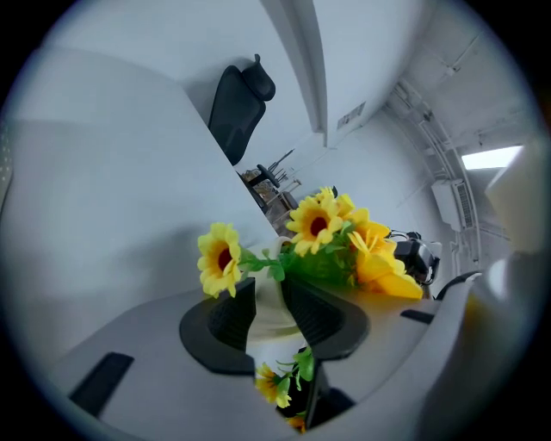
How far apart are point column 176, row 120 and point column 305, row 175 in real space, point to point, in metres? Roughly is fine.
2.39
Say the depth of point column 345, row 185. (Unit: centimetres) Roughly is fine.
218
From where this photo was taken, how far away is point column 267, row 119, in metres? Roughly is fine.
0.99
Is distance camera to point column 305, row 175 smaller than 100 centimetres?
Nope.
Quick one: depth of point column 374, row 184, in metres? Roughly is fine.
1.99
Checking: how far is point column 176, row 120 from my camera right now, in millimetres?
230
